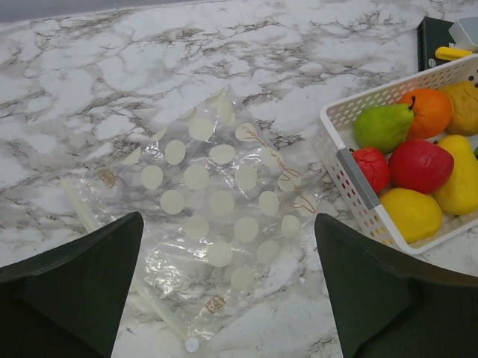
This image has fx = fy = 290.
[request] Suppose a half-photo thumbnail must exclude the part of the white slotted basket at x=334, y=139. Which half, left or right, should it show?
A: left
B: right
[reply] A: left
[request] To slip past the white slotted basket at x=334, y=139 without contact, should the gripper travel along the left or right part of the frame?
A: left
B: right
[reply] A: left
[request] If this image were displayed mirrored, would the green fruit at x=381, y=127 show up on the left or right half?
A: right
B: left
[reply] B: left
